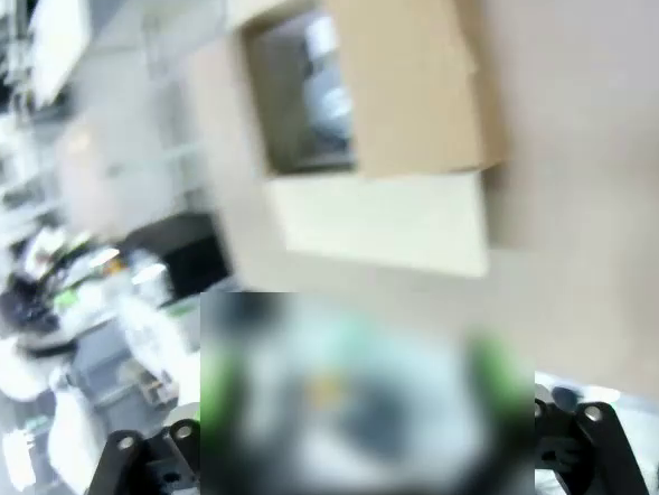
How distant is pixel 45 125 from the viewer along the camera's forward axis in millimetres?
4204

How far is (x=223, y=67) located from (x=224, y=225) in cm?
39.9

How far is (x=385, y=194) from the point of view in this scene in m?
0.493

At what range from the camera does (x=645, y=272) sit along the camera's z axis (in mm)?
380

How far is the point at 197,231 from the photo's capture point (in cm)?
206.3

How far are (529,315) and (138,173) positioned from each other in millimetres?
3530

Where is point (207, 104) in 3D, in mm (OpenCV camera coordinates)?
(-278, -325, 863)

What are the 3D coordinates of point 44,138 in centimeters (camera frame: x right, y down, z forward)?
(-368.1, -142.7, 421.7)

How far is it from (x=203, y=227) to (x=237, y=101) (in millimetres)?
1430

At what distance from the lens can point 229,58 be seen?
75.3 cm

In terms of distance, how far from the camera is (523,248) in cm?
49.5

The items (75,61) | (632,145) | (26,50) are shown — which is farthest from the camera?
(26,50)

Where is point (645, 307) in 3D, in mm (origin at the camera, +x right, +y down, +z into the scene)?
(387, 71, 390)

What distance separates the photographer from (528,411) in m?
0.092

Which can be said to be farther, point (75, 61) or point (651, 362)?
point (75, 61)

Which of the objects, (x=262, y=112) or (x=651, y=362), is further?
(x=262, y=112)

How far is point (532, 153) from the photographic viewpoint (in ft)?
1.449

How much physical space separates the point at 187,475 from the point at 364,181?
44.6 centimetres

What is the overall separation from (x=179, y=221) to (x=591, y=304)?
2.431 m

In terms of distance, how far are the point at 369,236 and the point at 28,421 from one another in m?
5.645

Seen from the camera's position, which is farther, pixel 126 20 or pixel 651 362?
pixel 126 20

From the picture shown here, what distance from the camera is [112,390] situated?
4.020 m

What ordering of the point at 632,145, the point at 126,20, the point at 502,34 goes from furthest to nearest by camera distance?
1. the point at 126,20
2. the point at 502,34
3. the point at 632,145
